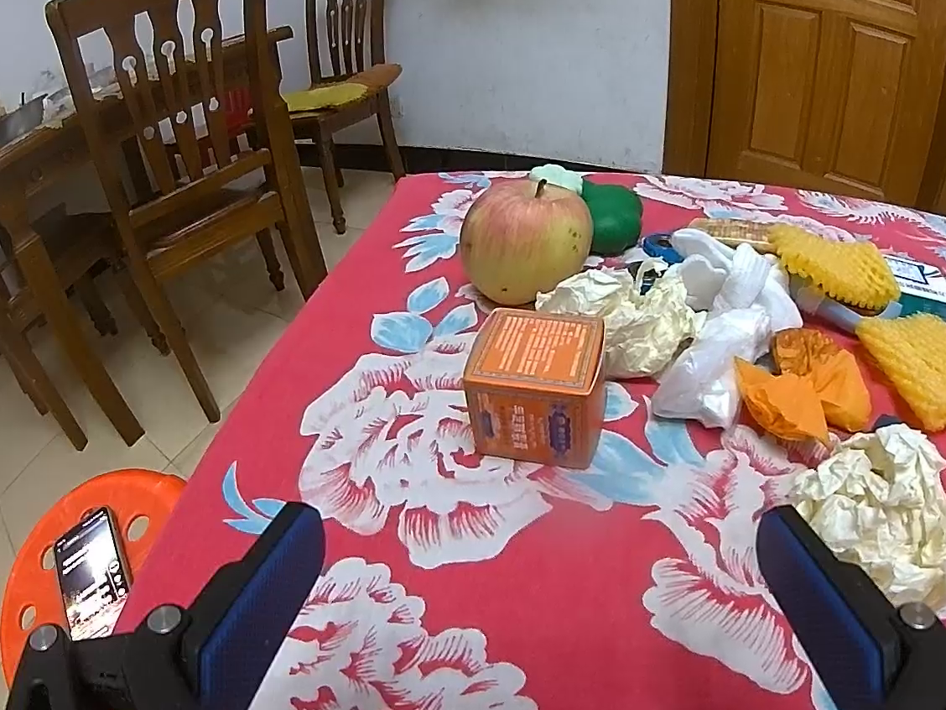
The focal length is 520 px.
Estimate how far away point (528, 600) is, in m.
0.16
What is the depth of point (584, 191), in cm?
35.8
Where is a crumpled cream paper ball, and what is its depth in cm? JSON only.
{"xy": [886, 518], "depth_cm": 13.2}
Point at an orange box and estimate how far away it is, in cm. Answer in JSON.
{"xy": [538, 392], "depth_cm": 18.2}
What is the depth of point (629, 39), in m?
1.34
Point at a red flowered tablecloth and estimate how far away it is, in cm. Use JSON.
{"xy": [551, 644], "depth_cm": 15.0}
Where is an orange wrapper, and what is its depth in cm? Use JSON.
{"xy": [803, 392], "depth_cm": 20.4}
